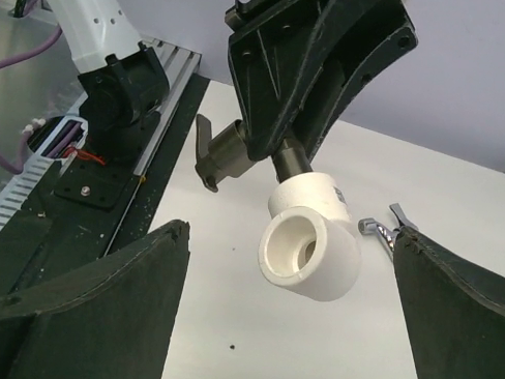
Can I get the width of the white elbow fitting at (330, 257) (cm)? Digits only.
3.9
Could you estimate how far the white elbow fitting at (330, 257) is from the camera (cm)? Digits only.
15.7
